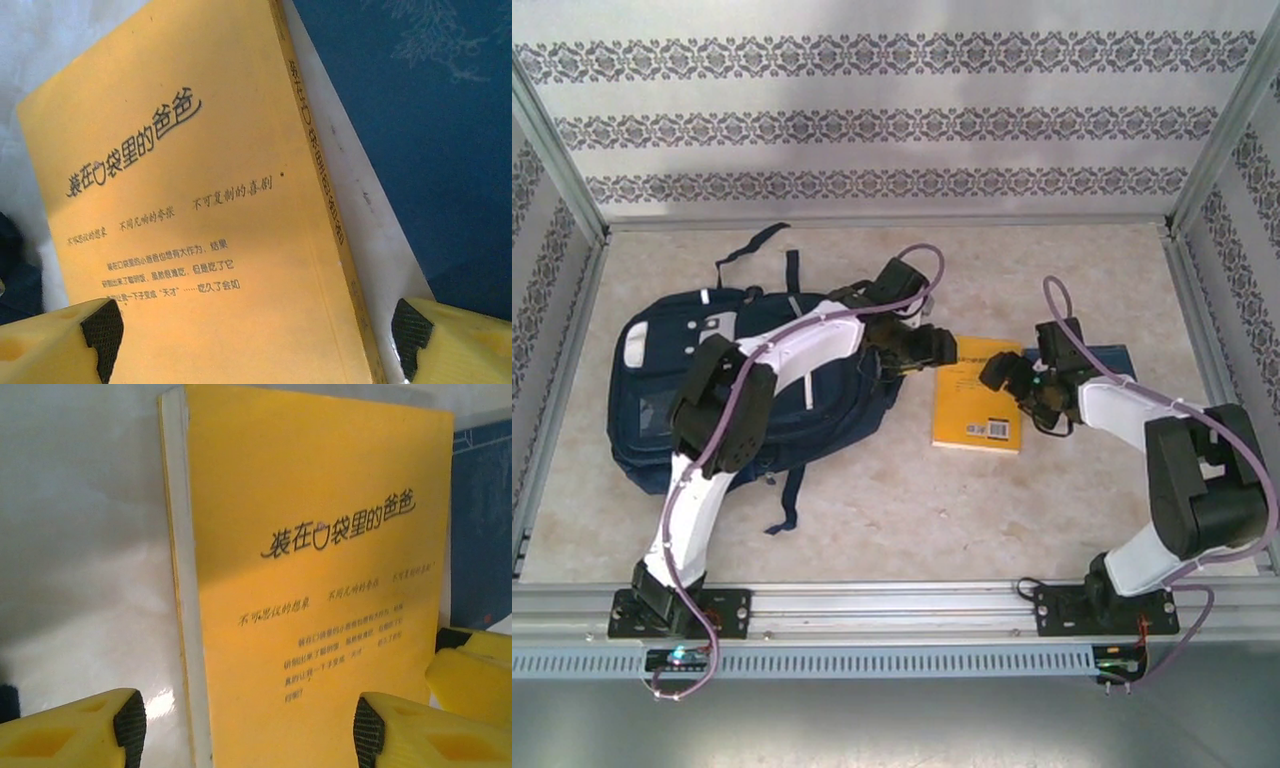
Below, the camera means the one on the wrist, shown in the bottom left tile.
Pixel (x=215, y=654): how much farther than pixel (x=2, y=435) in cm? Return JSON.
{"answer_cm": 3.1}

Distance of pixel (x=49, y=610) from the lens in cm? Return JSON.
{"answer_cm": 10.7}

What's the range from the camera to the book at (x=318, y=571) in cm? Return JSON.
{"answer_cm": 14.3}

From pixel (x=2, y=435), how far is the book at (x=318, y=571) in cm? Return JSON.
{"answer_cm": 10.9}

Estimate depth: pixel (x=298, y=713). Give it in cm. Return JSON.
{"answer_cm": 15.2}

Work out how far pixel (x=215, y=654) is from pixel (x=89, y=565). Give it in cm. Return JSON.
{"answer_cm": 4.9}

